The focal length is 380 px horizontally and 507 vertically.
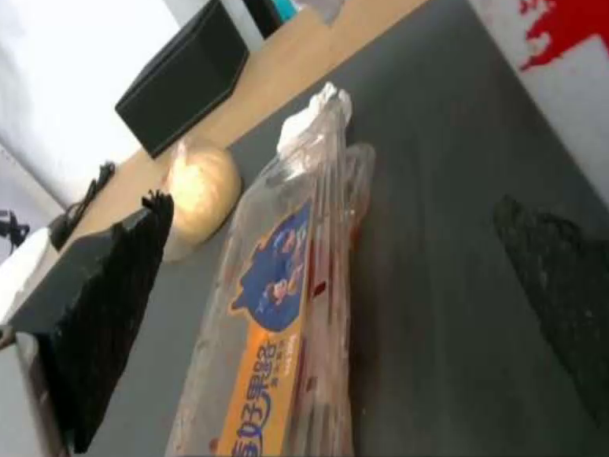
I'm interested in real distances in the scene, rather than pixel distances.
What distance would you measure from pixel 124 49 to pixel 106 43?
3.6 centimetres

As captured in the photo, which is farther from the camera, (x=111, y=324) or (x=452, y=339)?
(x=452, y=339)

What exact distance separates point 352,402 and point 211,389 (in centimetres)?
6.9

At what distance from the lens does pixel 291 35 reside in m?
0.575

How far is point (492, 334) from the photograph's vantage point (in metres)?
0.160

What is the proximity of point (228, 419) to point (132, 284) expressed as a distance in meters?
0.095

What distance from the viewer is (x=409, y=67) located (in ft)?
1.004

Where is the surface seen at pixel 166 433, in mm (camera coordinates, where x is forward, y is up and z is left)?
(258, -103, 92)

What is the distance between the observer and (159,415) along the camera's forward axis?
10.73 inches

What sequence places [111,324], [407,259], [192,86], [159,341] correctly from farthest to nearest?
[192,86] > [159,341] > [407,259] > [111,324]

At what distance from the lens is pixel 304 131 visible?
0.289m

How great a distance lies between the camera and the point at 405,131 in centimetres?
26.4

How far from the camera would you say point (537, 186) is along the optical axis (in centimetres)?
18.2

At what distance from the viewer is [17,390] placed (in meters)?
0.065

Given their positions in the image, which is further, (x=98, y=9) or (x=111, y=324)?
(x=98, y=9)

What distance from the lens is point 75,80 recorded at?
2.525 ft

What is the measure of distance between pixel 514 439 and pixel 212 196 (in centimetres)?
27.6

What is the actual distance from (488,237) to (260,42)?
0.736 metres

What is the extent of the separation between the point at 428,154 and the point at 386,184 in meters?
0.029

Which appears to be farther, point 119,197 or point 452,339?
point 119,197

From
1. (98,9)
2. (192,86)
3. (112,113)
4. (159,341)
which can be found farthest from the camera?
(112,113)

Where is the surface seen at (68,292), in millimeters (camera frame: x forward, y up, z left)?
(80, -10, 49)

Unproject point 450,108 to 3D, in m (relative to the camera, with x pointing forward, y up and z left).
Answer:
(0.249, 0.059, -0.095)
